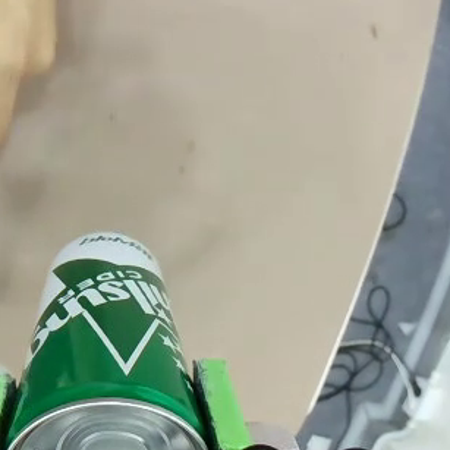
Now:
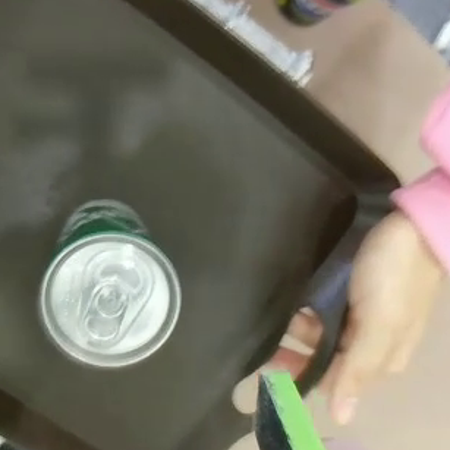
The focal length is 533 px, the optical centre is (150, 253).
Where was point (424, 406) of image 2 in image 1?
[300, 189]
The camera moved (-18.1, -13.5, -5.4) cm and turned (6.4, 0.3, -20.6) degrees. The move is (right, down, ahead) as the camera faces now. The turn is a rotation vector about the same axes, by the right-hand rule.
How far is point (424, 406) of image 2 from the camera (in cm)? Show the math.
In image 1: (300, 189)
Lens distortion: too large to triangulate
Depth by eye ≈ 56.2 cm
